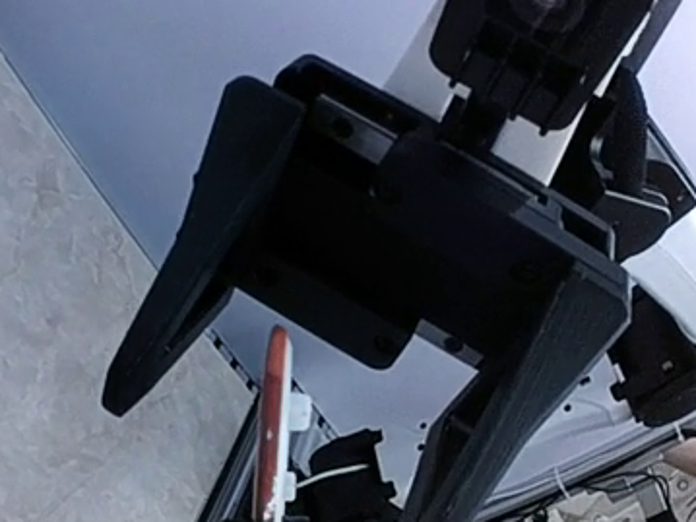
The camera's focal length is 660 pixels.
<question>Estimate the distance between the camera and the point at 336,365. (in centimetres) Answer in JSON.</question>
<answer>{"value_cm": 77.0}</answer>
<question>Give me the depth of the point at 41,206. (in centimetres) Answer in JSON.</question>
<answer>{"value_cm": 54.3}</answer>
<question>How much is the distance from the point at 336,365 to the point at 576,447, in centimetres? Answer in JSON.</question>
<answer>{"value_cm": 30.1}</answer>
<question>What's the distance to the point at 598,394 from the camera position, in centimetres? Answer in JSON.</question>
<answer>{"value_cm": 49.0}</answer>
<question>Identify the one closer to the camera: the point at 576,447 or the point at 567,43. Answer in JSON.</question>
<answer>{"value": "point at 567,43"}</answer>
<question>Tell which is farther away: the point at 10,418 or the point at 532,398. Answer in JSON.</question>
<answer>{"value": "point at 10,418"}</answer>
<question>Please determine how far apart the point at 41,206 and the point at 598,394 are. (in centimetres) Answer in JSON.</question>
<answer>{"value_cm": 48.1}</answer>
